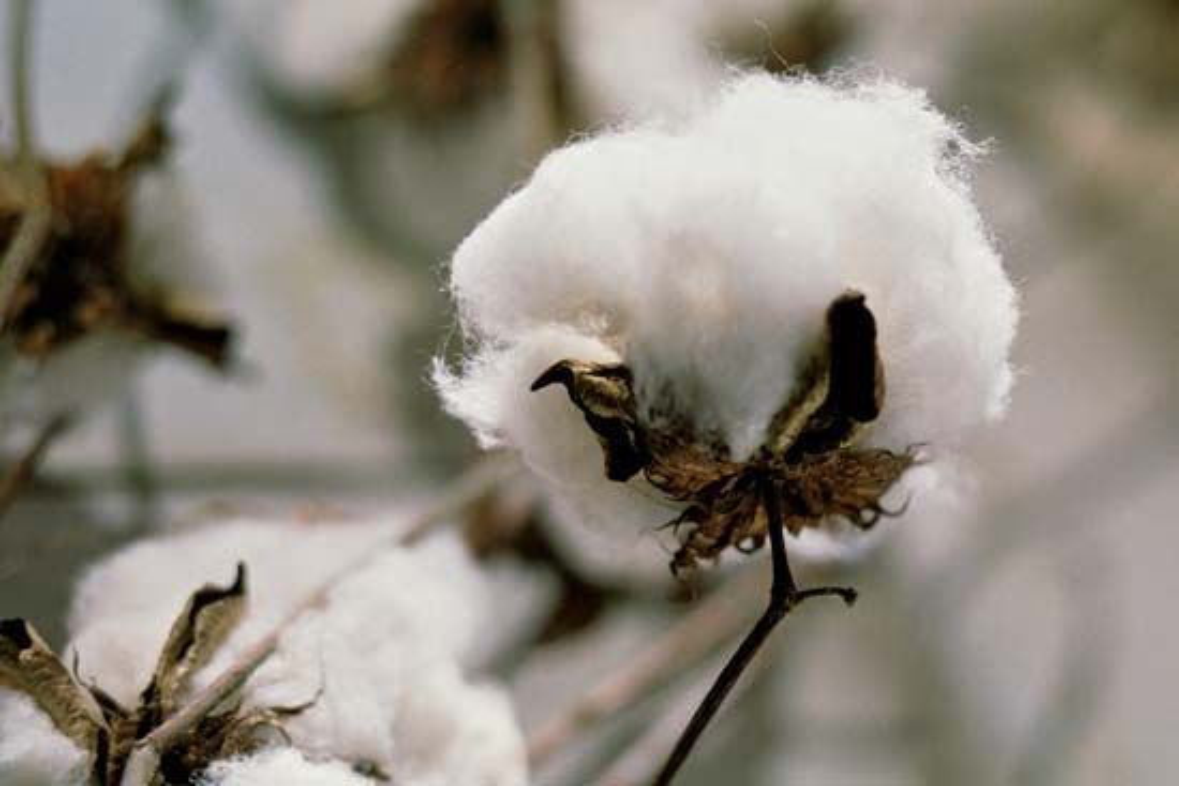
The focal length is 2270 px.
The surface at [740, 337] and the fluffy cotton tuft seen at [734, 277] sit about 0.8 centimetres from each other.
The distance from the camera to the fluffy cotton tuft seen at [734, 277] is 28.9 centimetres.
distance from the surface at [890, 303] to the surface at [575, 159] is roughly 4.6 centimetres
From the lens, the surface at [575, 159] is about 29.8 centimetres away.
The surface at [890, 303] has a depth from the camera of 30.0 centimetres.
